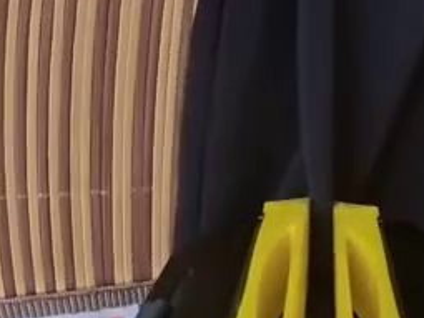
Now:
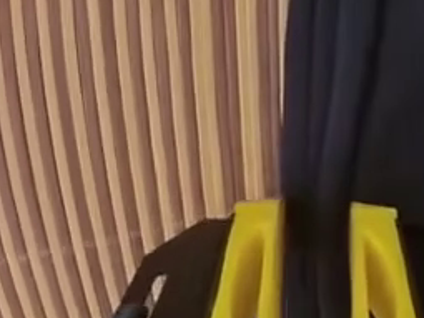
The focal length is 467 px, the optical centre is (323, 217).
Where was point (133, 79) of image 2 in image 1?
[20, 49]
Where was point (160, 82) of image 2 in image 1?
[43, 55]
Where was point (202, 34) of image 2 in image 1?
[87, 16]
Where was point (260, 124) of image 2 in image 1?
[131, 107]
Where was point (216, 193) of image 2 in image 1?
[83, 169]
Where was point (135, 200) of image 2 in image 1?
[6, 164]
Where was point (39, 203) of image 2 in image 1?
out of view
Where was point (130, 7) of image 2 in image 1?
out of view
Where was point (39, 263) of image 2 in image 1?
out of view
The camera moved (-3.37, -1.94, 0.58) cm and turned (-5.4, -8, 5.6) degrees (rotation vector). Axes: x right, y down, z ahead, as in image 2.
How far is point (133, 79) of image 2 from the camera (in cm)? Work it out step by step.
In image 1: (20, 49)
Lens distortion: too large to triangulate
Depth ≈ 15.3 cm
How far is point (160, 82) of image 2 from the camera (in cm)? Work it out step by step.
In image 1: (43, 55)
Lens distortion: too large to triangulate
Depth ≈ 15.8 cm
